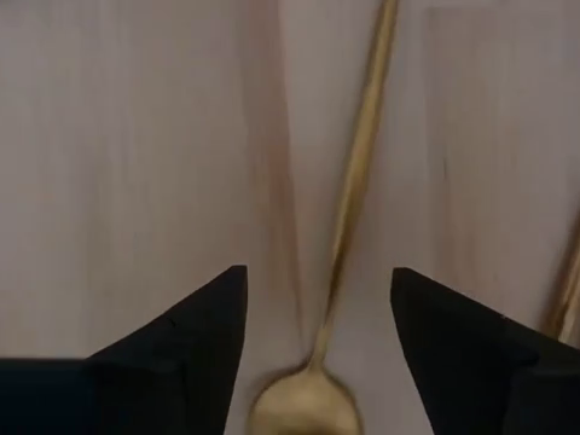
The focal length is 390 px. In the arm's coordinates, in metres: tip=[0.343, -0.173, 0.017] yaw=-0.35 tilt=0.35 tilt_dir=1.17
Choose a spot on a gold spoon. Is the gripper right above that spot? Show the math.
Gold spoon: at (342, 253)
Going straight down, the gripper lands at: (320, 279)
Error right in the picture ≈ 0.007 m
Error up in the picture ≈ 0.009 m
Picture right, in the arm's axes = (cos(yaw), sin(yaw)) = (cos(-0.35), sin(-0.35)) = (0.939, -0.343)
Picture up, in the arm's axes = (-sin(yaw), cos(yaw)) = (0.343, 0.939)
Move = error right · picture right + error up · picture up = 0.007 · (0.939, -0.343) + 0.009 · (0.343, 0.939) = (0.010, 0.006) m
Goal = tip + move = (0.343, -0.173) + (0.010, 0.006) = (0.353, -0.167) m
Length of the move = √(0.010² + 0.006²) = 0.012 m
Lined up (within 0.02 m)? 0.012 < 0.02, so yes
